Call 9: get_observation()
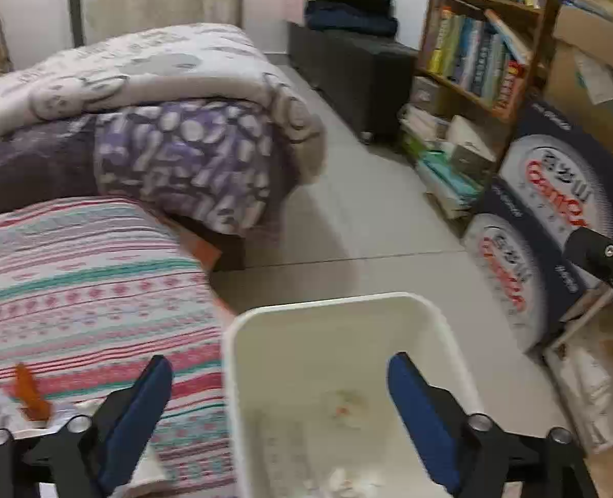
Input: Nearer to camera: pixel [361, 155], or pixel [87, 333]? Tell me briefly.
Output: Going with pixel [87, 333].
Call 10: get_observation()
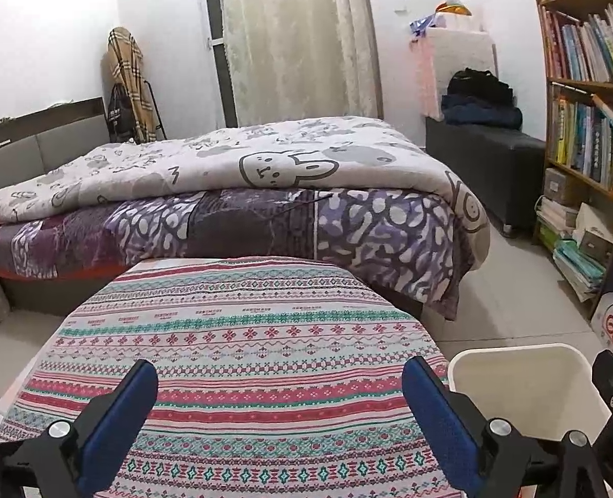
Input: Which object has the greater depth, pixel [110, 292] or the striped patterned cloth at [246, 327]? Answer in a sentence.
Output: Pixel [110, 292] is more distant.
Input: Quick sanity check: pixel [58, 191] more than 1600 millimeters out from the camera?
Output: No.
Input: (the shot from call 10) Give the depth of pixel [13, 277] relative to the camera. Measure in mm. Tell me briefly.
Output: Depth: 813 millimeters.
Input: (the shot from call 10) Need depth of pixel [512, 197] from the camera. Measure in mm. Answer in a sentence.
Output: Pixel [512, 197] sits about 1048 millimeters away.
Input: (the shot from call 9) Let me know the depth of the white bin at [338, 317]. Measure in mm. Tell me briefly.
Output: Roughly 319 millimeters.
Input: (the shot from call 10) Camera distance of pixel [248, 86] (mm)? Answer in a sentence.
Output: I'd say 2373 millimeters.
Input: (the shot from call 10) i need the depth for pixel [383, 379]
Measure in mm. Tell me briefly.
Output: 324 millimeters or so.
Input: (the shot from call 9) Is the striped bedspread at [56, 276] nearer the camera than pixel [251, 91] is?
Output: Yes.
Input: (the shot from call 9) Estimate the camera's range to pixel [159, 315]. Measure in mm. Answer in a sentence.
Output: It's about 276 millimeters away.
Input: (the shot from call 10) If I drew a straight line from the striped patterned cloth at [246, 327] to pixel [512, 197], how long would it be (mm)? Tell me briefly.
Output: About 1146 millimeters.
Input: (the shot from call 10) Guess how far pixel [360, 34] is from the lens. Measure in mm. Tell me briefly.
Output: Roughly 2032 millimeters.
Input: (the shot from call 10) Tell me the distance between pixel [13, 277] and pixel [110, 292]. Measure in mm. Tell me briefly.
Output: Best guess: 784 millimeters.
